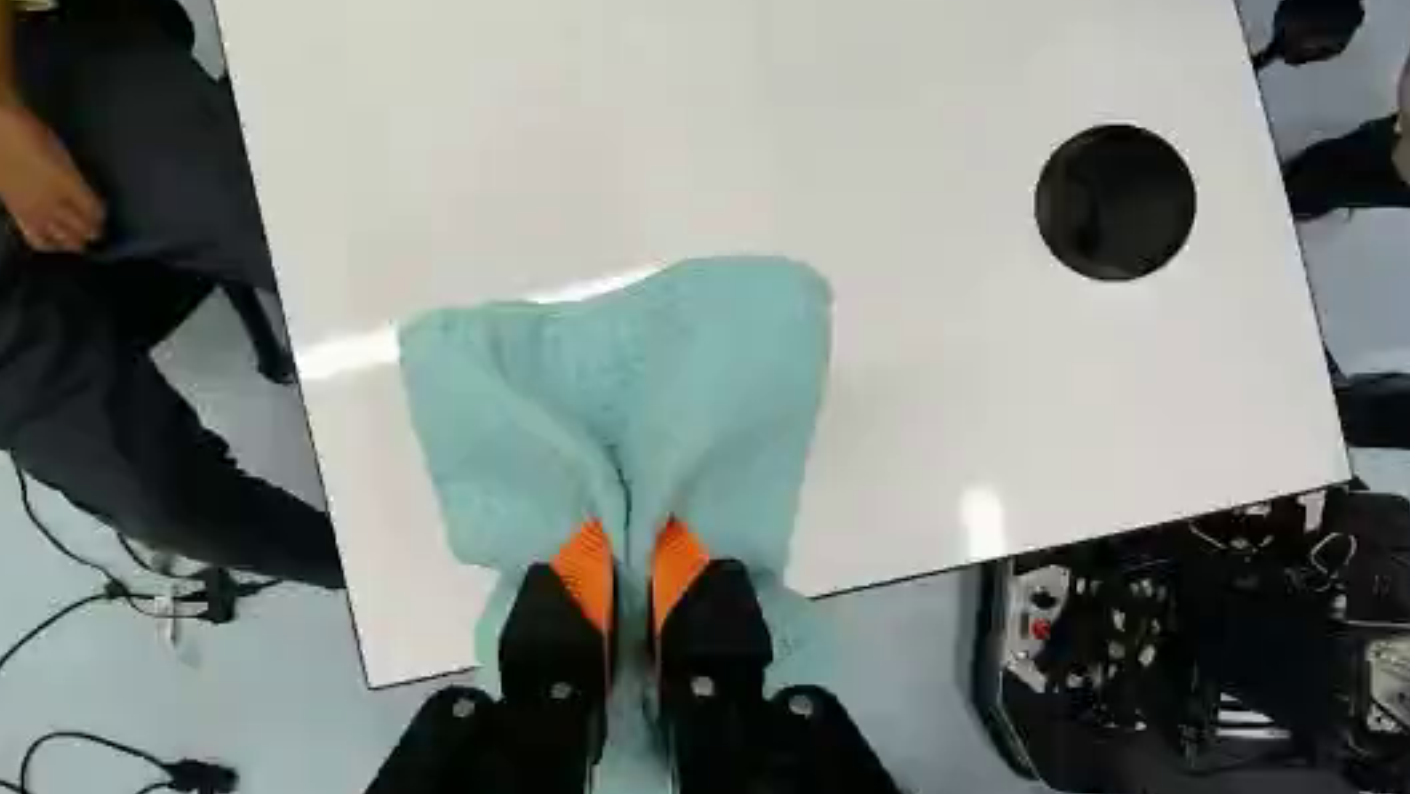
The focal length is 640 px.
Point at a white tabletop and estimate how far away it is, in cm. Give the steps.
Pixel: (790, 62)
Opposite edges: (278, 269), (1249, 58)
Apparent size = sqrt((1249 - 278)**2 + (269 - 58)**2) = 994 px
Real size ~ 58.7 cm
Distance = focal length * real size / apparent size = 640 * 58.7 / 994 = 37.8 cm
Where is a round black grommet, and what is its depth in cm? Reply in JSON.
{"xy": [1115, 206], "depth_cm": 35.8}
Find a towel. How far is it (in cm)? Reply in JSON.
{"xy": [683, 393], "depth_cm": 21.1}
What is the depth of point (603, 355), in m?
0.218
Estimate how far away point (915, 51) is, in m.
0.368
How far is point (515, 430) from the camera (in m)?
0.216
